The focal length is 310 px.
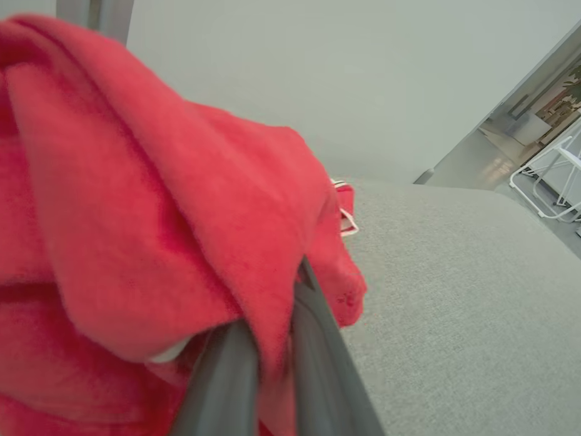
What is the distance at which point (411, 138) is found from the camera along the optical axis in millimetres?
832

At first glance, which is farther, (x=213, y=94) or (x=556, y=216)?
(x=556, y=216)

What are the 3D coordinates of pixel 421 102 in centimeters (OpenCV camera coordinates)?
(29.8, -26.4, 73.9)

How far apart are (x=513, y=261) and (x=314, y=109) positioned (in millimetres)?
424

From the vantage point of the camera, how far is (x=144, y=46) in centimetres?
41.8

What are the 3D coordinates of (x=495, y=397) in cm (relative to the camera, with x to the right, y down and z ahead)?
(15.5, 13.5, 22.6)

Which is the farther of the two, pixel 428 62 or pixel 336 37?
pixel 428 62

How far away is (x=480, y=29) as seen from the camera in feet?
2.106

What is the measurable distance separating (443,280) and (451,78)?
0.584m

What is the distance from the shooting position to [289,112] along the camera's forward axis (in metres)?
0.605

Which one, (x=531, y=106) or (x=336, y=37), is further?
(x=531, y=106)

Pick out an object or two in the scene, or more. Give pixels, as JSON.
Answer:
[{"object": "red garment", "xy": [115, 212]}]

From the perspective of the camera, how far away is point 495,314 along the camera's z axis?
1.026 feet

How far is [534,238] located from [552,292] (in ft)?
0.571

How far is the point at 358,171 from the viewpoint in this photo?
2.736ft

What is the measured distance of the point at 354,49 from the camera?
0.561 metres

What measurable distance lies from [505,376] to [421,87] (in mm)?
626

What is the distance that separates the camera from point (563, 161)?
2344 millimetres
